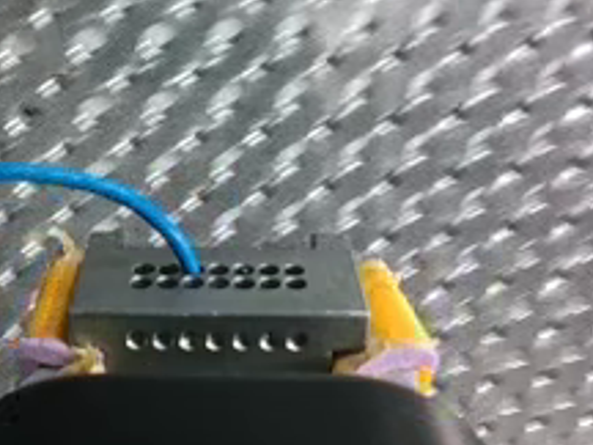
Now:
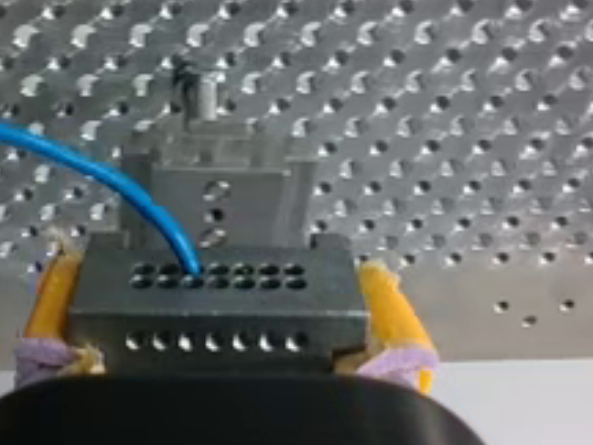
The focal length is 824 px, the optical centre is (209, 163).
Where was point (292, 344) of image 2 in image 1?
moved
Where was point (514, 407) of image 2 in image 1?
out of view
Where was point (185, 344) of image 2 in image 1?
moved
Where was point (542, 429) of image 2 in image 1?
out of view
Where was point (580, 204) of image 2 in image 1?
out of view
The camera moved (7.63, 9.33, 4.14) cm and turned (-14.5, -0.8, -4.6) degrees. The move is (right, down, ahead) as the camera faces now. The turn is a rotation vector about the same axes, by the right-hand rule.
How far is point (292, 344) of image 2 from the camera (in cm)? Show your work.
In image 1: it moved, so can't triangulate
Depth ≈ 11.5 cm
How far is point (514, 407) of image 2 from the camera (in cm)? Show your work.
In image 1: out of view, so can't triangulate
Depth ≈ 44.2 cm
